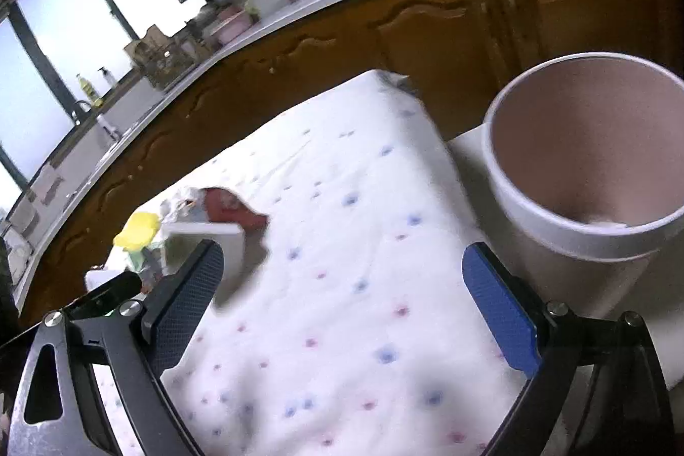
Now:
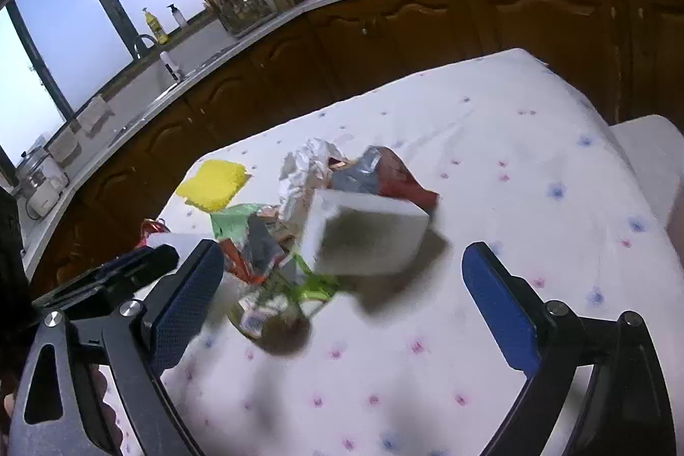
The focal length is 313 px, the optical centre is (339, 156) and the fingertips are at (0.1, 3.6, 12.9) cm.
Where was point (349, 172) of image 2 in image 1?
[197, 208]
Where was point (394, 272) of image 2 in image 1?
[230, 276]
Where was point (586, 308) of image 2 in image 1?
[349, 297]
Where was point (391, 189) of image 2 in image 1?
[218, 216]
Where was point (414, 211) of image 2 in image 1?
[231, 230]
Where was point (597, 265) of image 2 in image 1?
[369, 258]
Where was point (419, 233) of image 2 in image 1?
[240, 246]
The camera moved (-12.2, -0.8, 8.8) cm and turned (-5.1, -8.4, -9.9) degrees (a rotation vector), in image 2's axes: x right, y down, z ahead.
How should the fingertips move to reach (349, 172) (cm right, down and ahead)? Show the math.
Match in image 1: (197, 208)
Lens distortion: too large to triangulate
Depth ≈ 24.2 cm
Right of the camera = (x - centre x) · depth / focal length = (349 - 339) · 24.2 / 313 = 0.8 cm
Down from the camera = (y - centre y) · depth / focal length = (172 - 156) · 24.2 / 313 = 1.2 cm
From the fingertips = (right, down, depth) - fingertips = (0.8, 1.2, 24.2) - (0.1, 3.6, 12.9) = (0.7, -2.4, 11.3) cm
Between the fingers? no
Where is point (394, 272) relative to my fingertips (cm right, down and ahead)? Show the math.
Match in image 1: (230, 276)
Lens distortion: too large to triangulate
Depth ≈ 21.3 cm
Right of the camera ≈ 4.0 cm
Down from the camera ≈ 8.4 cm
From the fingertips = (right, down, depth) - fingertips = (4.0, 8.4, 21.3) - (0.1, 3.6, 12.9) = (3.9, 4.8, 8.4) cm
Between the fingers? no
